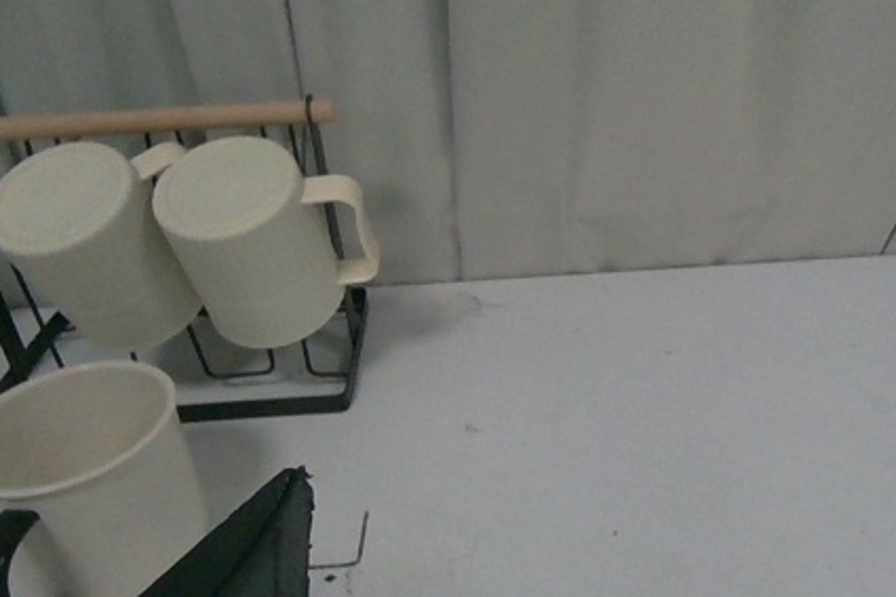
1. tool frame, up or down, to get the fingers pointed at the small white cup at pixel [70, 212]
down
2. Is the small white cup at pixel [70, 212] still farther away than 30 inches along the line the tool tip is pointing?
no
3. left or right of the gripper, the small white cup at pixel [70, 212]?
left
